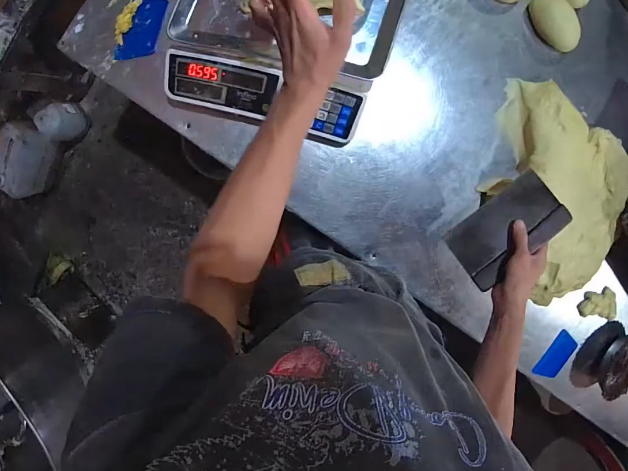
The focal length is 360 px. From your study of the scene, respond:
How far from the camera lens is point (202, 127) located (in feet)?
1.864

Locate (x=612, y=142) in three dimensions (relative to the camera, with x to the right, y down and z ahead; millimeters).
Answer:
(646, -220, 553)

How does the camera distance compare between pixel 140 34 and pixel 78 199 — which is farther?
pixel 78 199

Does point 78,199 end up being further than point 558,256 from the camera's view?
Yes

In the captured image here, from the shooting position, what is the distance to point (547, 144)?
526mm

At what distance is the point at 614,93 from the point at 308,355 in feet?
2.897

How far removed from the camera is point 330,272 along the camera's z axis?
0.474m

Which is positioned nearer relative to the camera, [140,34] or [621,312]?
[140,34]

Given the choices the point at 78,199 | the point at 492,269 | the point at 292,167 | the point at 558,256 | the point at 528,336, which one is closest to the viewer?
the point at 292,167

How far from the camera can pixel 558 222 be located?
1.540ft

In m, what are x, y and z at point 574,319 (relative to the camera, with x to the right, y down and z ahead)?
(0.628, 0.200, 0.674)

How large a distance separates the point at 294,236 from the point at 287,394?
42.2 centimetres

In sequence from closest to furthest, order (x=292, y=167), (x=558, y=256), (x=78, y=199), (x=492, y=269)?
1. (x=292, y=167)
2. (x=492, y=269)
3. (x=558, y=256)
4. (x=78, y=199)

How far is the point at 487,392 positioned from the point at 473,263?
20.0 cm

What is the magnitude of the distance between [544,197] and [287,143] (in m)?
0.422

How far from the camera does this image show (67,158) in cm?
138.3

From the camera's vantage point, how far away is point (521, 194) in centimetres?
50.3

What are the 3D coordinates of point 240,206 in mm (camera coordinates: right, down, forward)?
(-72, -29, 344)

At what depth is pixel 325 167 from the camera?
59.4cm

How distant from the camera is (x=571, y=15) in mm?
475

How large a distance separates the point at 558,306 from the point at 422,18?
2.232 feet

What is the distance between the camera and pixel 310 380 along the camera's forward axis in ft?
0.725

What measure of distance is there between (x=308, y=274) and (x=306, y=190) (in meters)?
0.187
